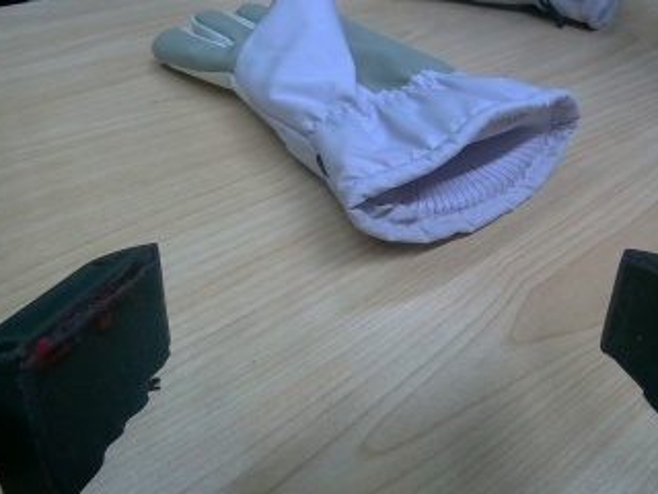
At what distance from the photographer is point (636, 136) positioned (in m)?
0.224

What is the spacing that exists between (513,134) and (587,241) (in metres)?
0.054

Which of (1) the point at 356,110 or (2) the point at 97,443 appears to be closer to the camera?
(2) the point at 97,443

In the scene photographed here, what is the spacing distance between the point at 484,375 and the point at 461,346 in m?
0.011

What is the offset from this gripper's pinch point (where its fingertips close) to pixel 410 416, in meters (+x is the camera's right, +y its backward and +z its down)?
(0.009, -0.011, 0.040)

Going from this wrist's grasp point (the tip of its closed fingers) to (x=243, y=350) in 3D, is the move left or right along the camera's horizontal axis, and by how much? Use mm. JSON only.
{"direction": "left", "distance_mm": 40}

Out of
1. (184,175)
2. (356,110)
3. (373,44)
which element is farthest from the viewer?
(373,44)

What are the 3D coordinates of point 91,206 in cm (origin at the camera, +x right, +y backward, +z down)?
(-10.2, -19.4, -1.7)

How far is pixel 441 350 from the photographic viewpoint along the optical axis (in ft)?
0.456

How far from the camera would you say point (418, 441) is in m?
0.119

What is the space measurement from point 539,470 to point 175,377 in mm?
105

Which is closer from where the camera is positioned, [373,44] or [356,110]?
[356,110]

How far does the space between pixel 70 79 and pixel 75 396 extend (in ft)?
0.935

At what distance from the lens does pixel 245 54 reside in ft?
0.737

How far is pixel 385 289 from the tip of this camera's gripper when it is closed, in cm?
4.6

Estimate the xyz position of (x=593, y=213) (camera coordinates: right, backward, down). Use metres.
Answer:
(0.111, -0.184, -0.014)

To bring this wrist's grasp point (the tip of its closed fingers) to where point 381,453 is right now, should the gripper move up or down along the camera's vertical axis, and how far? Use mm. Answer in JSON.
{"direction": "down", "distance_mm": 47}

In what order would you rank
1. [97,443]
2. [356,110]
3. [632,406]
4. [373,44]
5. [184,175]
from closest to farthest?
1. [97,443]
2. [632,406]
3. [356,110]
4. [184,175]
5. [373,44]

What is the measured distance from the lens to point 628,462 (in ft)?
0.373

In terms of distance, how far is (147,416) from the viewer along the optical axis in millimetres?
127

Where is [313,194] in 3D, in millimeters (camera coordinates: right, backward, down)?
(-7, -196, -23)

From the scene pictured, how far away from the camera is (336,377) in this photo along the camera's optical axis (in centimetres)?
13.4

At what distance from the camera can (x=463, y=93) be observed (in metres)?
0.178

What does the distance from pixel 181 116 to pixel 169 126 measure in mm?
12

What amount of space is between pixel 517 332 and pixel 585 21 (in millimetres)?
297

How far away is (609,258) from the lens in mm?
165

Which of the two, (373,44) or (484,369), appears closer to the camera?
(484,369)
